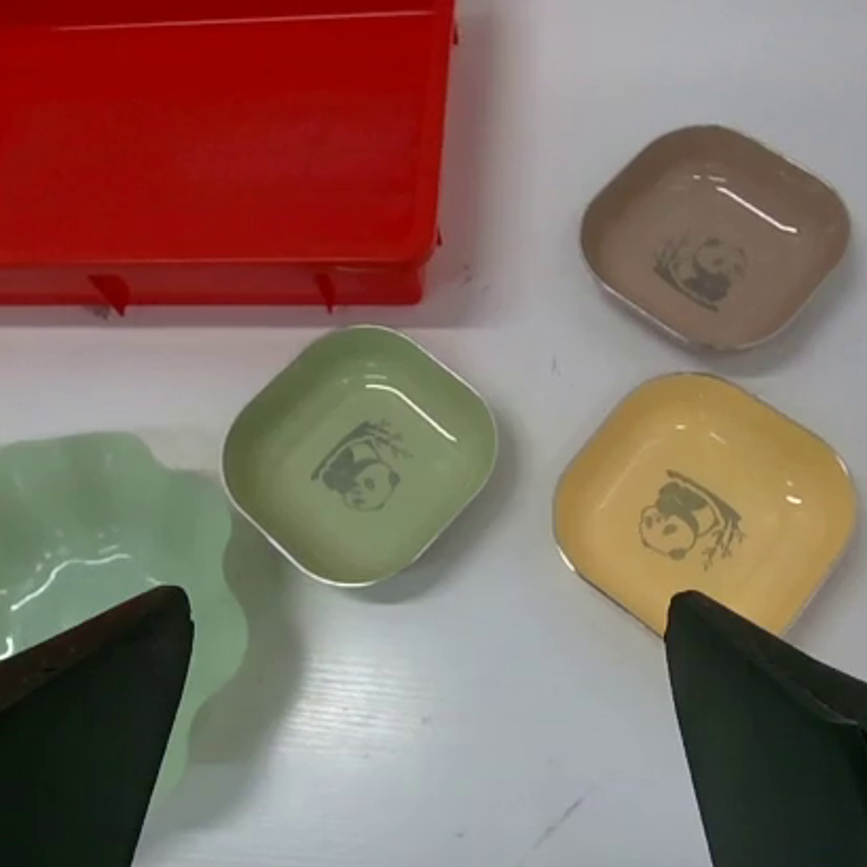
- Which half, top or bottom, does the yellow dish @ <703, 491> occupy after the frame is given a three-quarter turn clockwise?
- Top.
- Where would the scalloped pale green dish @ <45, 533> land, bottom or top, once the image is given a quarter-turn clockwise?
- Top.
